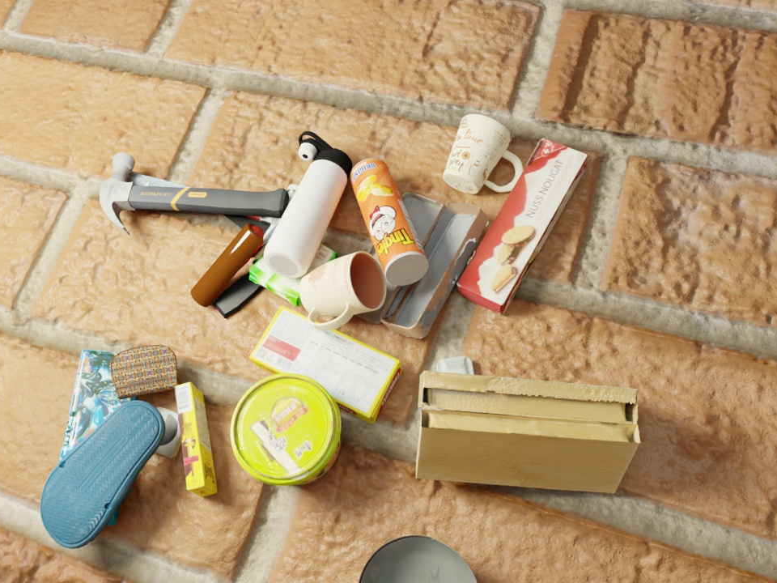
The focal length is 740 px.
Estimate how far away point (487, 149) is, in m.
1.082
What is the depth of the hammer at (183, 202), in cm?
120.6
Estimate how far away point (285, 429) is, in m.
0.940
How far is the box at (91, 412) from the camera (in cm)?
107.5
